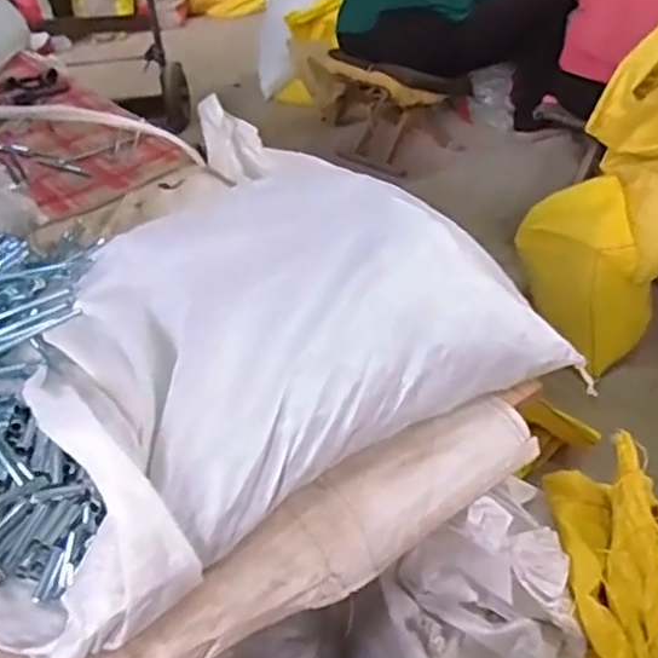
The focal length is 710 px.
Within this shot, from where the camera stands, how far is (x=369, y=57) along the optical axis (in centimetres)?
218.4

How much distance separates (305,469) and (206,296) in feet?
0.713

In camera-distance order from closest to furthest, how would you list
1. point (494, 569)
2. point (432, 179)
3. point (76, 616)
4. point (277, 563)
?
point (76, 616) → point (277, 563) → point (494, 569) → point (432, 179)

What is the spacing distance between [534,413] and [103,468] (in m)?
0.903

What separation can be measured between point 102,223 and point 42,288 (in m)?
0.302

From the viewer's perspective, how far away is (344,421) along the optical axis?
611 millimetres

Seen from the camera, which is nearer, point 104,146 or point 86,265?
point 86,265

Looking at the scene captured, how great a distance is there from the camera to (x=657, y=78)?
1273 mm

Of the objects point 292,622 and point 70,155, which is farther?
point 70,155

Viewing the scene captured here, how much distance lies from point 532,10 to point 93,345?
1961 millimetres

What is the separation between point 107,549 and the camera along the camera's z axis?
1.714 ft

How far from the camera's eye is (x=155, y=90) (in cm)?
255.1

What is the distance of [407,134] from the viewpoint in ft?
7.701

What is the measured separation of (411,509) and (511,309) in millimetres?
216

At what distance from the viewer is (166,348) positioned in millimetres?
665

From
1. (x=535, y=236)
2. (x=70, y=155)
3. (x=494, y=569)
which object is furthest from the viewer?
(x=535, y=236)

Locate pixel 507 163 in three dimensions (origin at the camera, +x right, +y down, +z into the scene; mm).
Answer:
(530, -489, 2115)

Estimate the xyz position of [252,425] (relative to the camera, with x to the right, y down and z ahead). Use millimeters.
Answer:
(-63, 80, 589)

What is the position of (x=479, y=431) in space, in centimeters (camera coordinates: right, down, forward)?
(14.6, 9.9, 68.6)

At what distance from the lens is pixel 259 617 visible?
1.851 ft

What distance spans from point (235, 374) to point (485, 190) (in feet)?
5.127

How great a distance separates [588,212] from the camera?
1.441 meters
